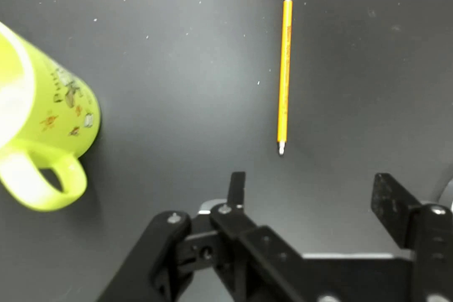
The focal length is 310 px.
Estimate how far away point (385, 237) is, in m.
0.28
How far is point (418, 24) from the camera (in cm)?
30.0
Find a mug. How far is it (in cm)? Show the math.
Position in the image: (65, 96)
Edges: (42, 52), (42, 211)
Apparent size = 211 − 52 = 159 px
Real size ≈ 9.7 cm
Depth = focal length × real size ÷ apparent size = 310 × 9.7 ÷ 159 = 18.9 cm
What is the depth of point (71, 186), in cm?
21.5
